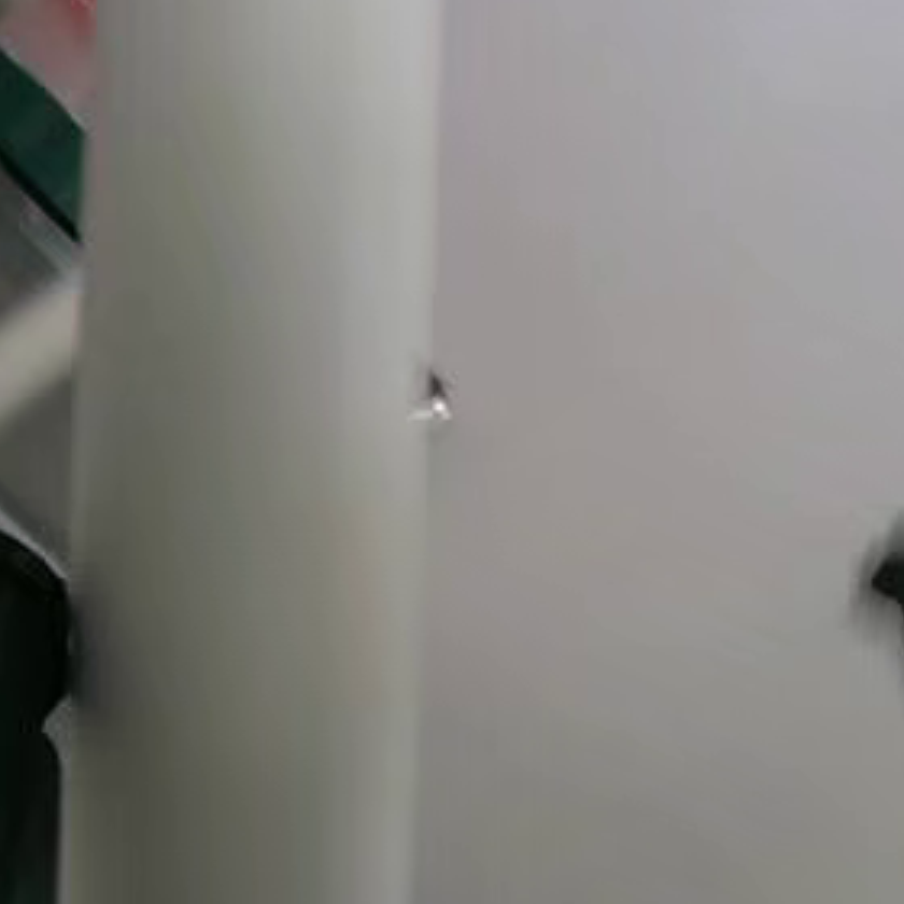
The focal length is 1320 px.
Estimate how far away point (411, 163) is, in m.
0.099
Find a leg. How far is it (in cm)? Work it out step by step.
Position in the image: (253, 453)
Edges: (76, 442), (425, 455)
Size in the image = sqrt((425 - 76)^2 + (455 - 442)^2) = 349 px
True size: about 2.7 cm
Distance = focal length * true size / size in the image = 1320 * 2.7 / 349 = 10.2 cm
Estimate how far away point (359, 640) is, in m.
0.097
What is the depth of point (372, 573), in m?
0.097
